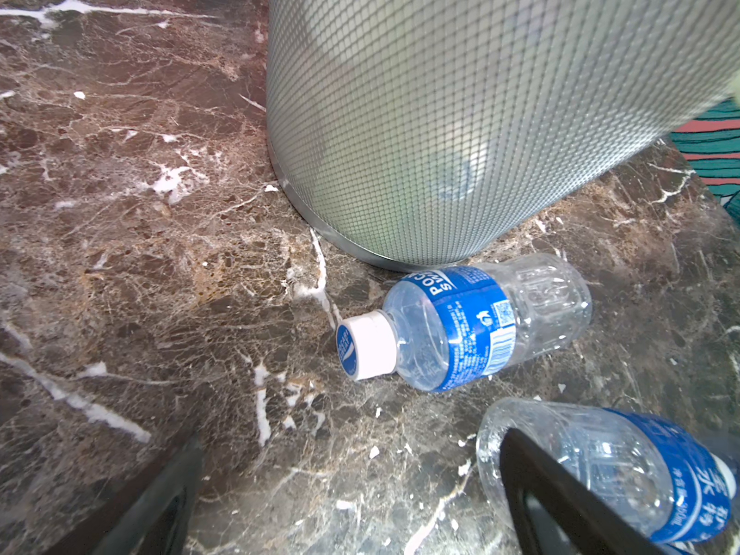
### whether the point at column 571, row 21 is farther from the viewer than the white-capped bottle at column 466, row 326
A: No
B: Yes
A

### Please determine whether the point at column 556, row 33 is closer to the camera than the point at column 247, row 142.
A: No
B: Yes
B

### How much distance separates the camera from the point at column 471, row 225?
A: 10cm
B: 35cm
C: 18cm
C

### What's the spatial distance between the white-capped bottle at column 466, row 326 and the point at column 241, row 426?
A: 25cm
B: 13cm
B

### Estimate the distance between the camera and the point at column 241, row 426.
A: 16cm
B: 4cm
C: 8cm
A

